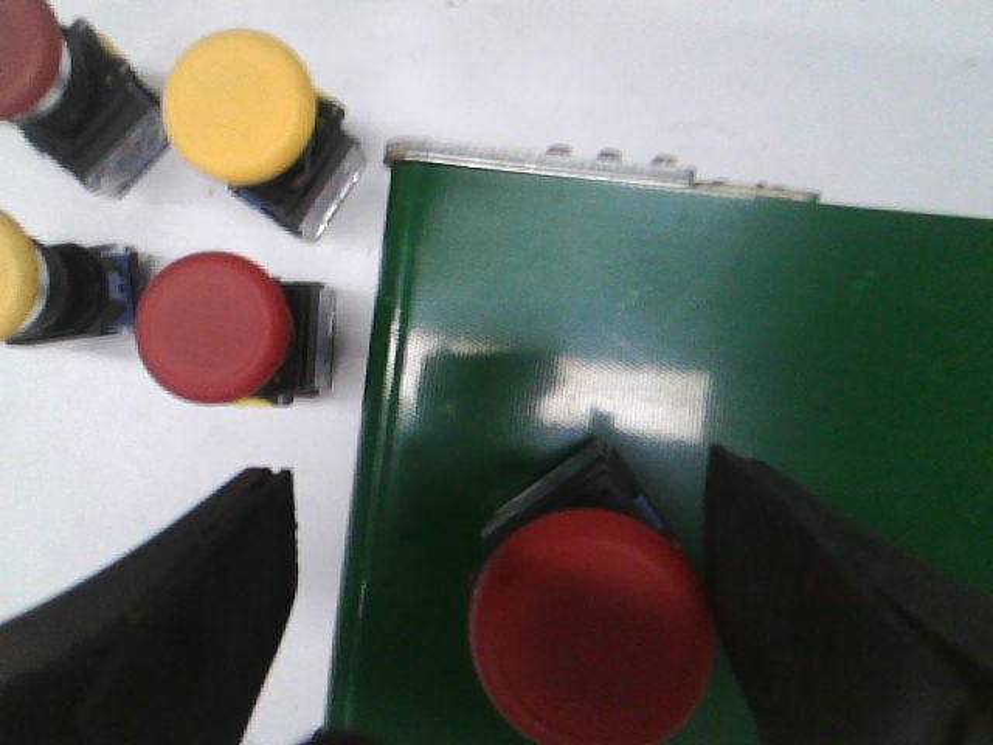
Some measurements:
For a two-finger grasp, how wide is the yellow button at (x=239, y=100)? My estimate is 38 millimeters.
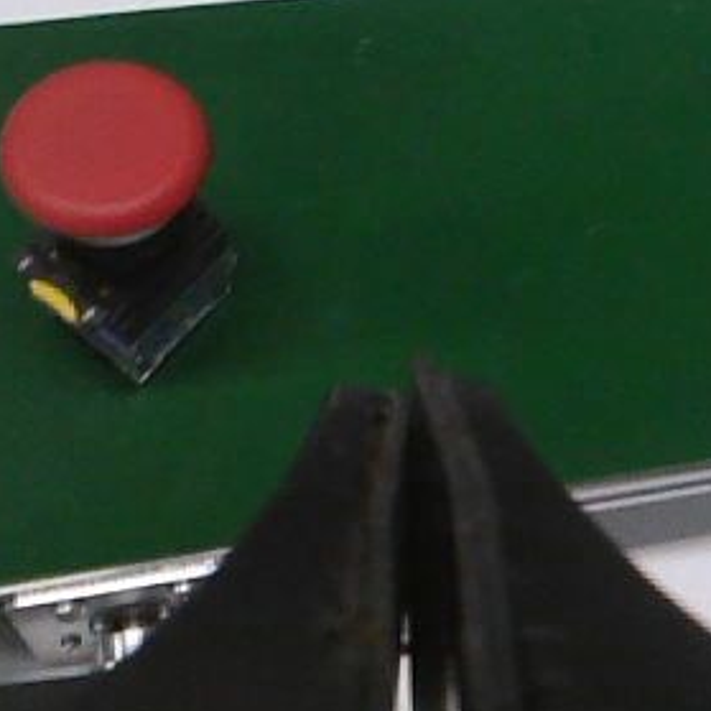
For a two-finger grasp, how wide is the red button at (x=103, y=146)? My estimate is 38 millimeters.
